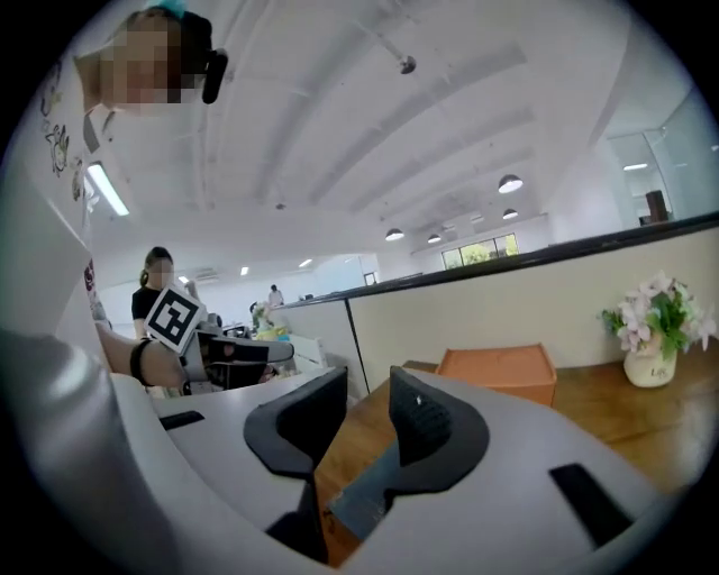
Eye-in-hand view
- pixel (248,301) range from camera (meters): 5.03
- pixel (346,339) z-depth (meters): 0.82
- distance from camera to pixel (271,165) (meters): 2.56
